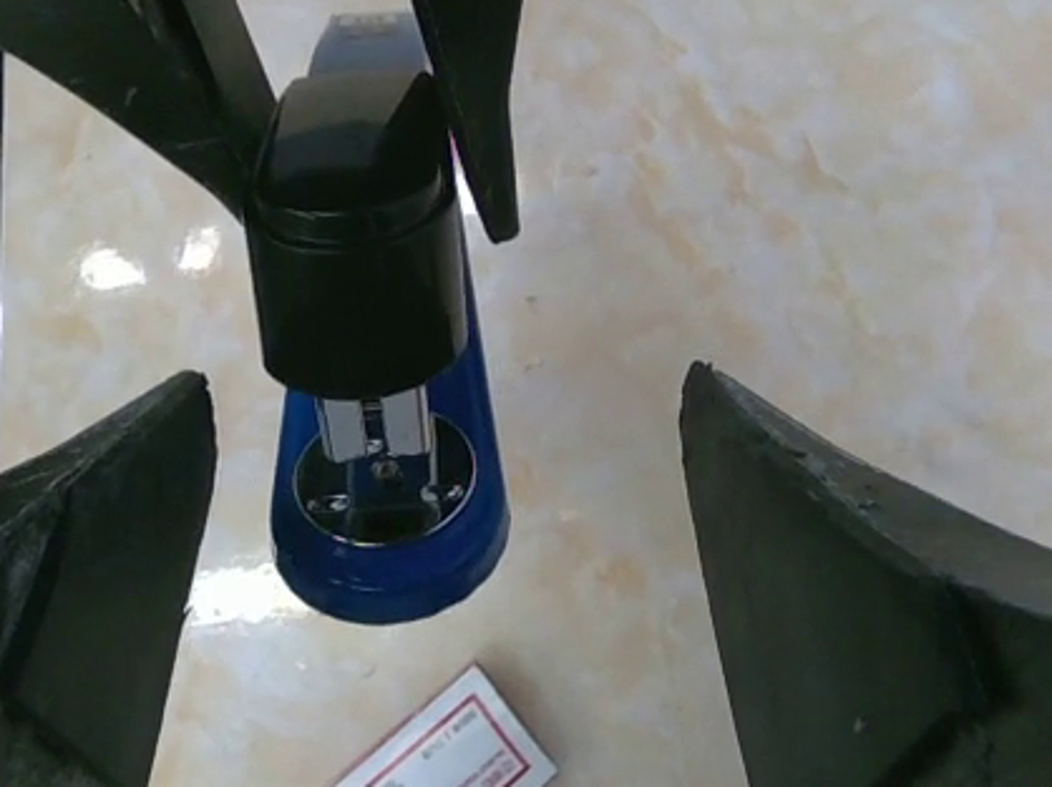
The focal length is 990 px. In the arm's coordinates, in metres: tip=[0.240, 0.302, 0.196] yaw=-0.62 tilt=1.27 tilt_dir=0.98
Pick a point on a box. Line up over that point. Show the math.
Box: at (456, 770)
Going straight down, the gripper lands at: (450, 395)
Error right in the image: about -0.014 m
Error up in the image: about -0.065 m
Image right, in the arm's axes = (cos(yaw), sin(yaw)) = (cos(-0.62), sin(-0.62)) = (0.814, -0.581)
Image up, in the arm's axes = (-sin(yaw), cos(yaw)) = (0.581, 0.814)
Move = error right * image right + error up * image up = -0.014 * (0.814, -0.581) + (-0.065) * (0.581, 0.814) = (-0.049, -0.045) m
Target = tip + move = (0.240, 0.302) + (-0.049, -0.045) = (0.191, 0.257) m
Distance to move = sqrt((-0.049)^2 + (-0.045)^2) = 0.067 m
Lined up to begin with (within 0.02 m)? 0.067 >= 0.02, so no
